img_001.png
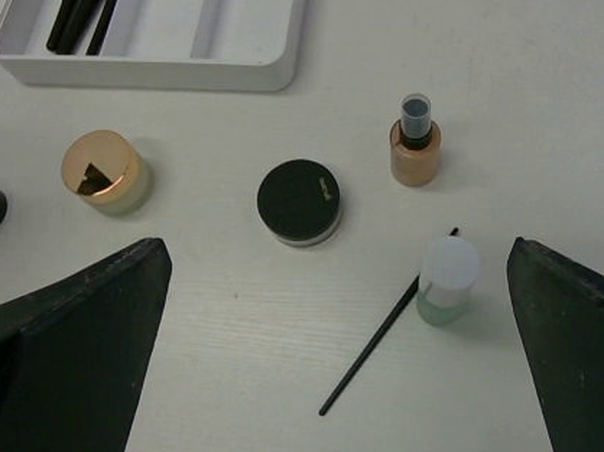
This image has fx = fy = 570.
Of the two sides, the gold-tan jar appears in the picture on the left.
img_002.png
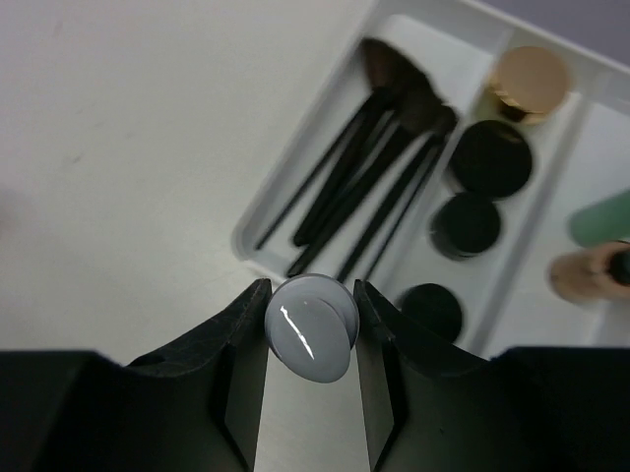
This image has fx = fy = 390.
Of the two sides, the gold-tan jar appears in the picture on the right.
